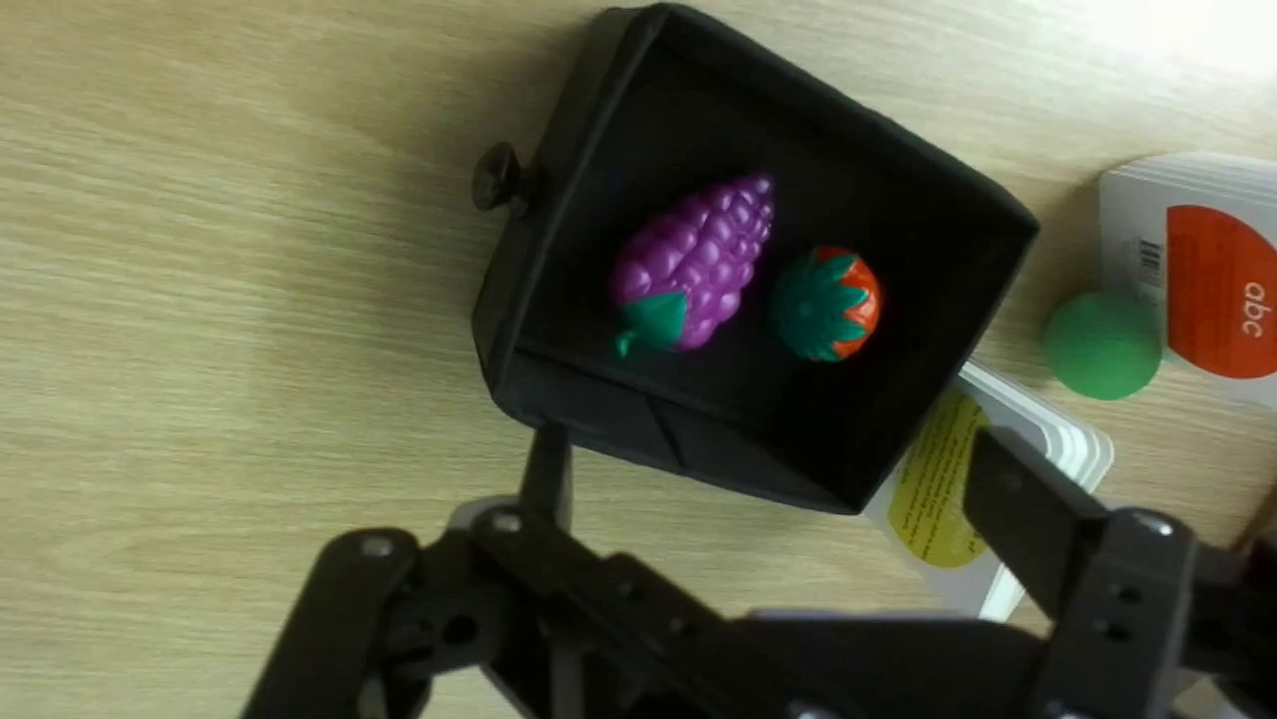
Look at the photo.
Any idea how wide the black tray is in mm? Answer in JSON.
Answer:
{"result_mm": 183}
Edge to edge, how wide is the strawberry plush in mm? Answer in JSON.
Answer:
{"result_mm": 45}
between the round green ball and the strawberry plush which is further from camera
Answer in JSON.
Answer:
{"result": "round green ball"}
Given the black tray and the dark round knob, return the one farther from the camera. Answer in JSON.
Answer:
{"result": "black tray"}
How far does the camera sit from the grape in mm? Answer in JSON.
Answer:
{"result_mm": 266}
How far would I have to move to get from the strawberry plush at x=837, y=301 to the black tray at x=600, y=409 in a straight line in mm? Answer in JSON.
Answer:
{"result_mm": 102}
